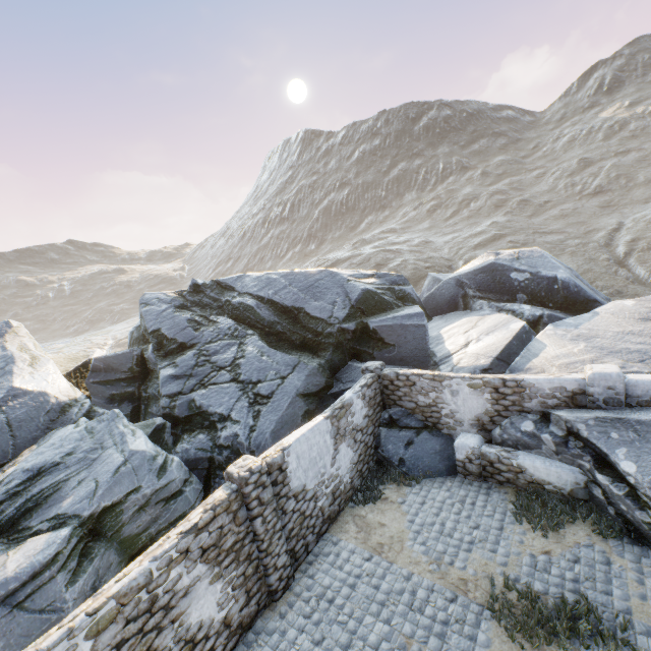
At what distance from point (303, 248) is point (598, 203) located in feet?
179

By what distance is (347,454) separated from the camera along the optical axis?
388 inches

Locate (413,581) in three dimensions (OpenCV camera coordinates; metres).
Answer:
(1.95, 5.68, 7.22)

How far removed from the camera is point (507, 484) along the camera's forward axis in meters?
9.30

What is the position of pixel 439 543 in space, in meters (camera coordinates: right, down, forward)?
(2.81, 5.35, 7.98)

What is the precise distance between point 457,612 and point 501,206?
5457cm

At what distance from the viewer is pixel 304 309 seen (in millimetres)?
14805

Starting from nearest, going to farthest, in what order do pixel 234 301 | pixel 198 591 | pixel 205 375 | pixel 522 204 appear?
1. pixel 198 591
2. pixel 205 375
3. pixel 234 301
4. pixel 522 204

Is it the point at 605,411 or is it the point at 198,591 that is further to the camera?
the point at 605,411

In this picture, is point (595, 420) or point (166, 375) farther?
point (166, 375)

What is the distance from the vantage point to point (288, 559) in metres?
7.64

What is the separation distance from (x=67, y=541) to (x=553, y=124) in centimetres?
9960

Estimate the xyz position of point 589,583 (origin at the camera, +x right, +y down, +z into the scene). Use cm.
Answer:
(529, 517, 653)

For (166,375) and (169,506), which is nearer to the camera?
(169,506)

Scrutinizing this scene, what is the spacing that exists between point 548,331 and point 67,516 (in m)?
16.4

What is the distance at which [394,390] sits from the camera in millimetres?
11336

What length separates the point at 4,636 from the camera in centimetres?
630

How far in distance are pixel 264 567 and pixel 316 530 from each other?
1.86m

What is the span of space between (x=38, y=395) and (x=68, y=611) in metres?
7.99

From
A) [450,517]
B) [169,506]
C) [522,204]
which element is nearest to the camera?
[450,517]

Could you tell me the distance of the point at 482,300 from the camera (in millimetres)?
16969

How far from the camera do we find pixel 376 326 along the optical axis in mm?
13516

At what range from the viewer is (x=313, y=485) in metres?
8.61
